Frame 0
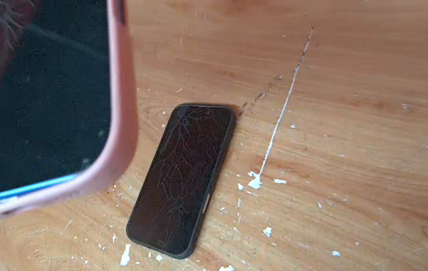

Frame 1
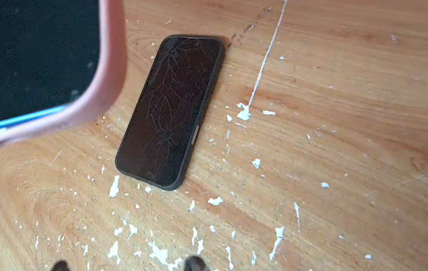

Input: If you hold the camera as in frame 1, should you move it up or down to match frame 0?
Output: Up.
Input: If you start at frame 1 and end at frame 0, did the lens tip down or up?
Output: Up.
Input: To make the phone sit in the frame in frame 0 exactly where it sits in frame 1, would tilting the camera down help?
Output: Yes.
